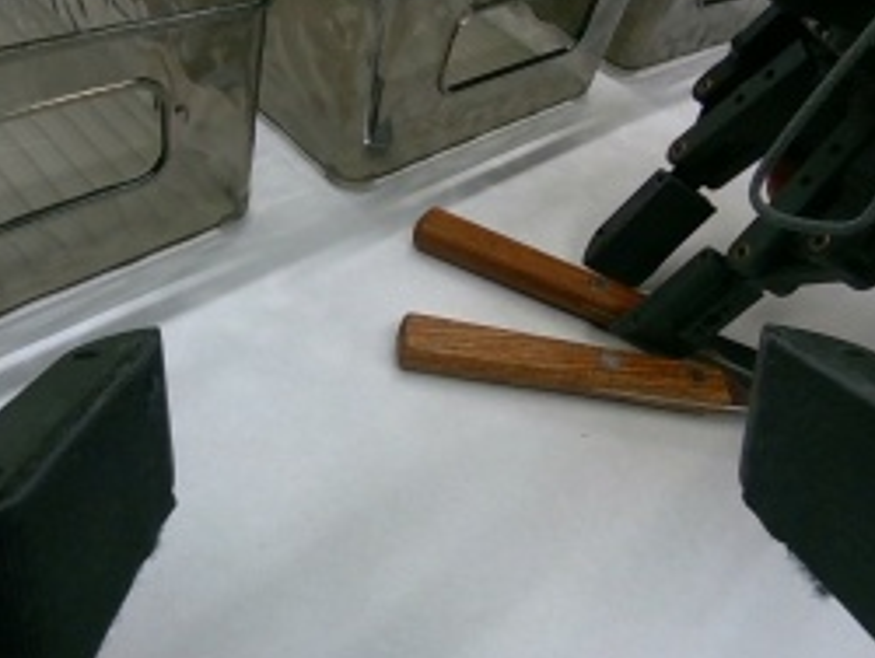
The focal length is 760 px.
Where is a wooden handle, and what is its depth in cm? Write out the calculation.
Position in the image: (561, 285)
Opposite edges: (417, 223), (623, 310)
Span in pixels = sqrt((623 - 417)**2 + (310 - 223)**2) = 224 px
True span ~ 7.2 cm
Depth = focal length * true span / span in pixels = 760 * 7.2 / 224 = 24.4 cm
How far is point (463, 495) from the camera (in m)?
0.20
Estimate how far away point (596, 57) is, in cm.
32.8
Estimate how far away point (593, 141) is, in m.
0.33
